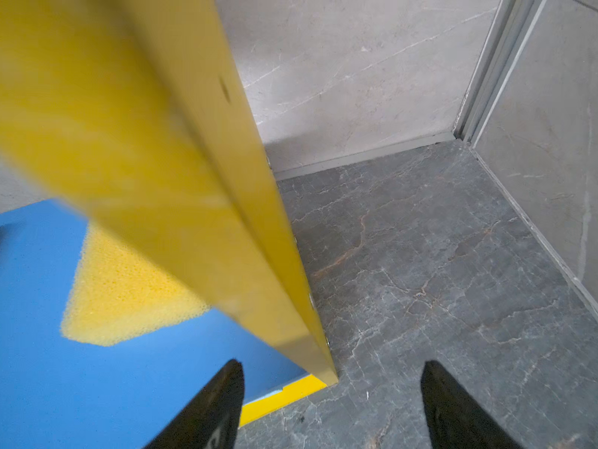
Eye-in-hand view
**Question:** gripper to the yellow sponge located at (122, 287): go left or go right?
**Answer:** Left

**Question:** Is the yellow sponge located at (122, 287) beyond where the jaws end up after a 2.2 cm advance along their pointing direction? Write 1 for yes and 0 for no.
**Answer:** 1

